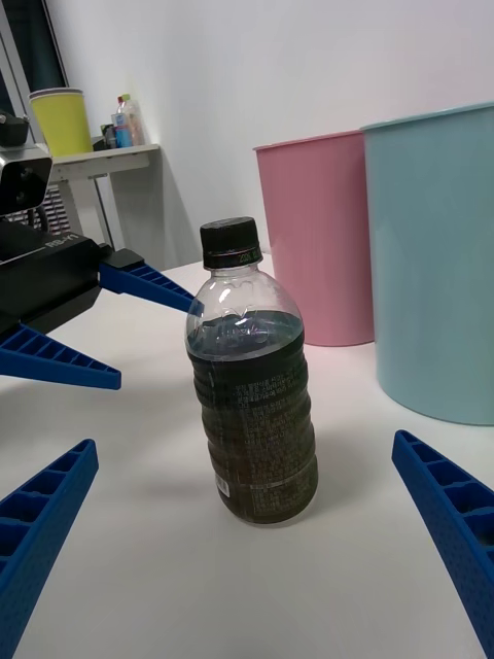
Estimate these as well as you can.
1. Find the distance between the surface at (109, 583) and the surface at (175, 171). Write numbers in words.
One hundred thirty-eight centimetres.
2. For the surface at (99, 78) and the surface at (175, 171), whose distance to the camera is larger?
The surface at (99, 78).
3. i need the depth for the surface at (109, 583)
Write numbers in words.
Twenty-three centimetres.
4. Which one is farther, camera-wise: the surface at (150, 548) or the surface at (426, 365)?
The surface at (426, 365).
5. how about the surface at (107, 228), is it farther than 650 centimetres from the camera
Answer yes or no.
No.
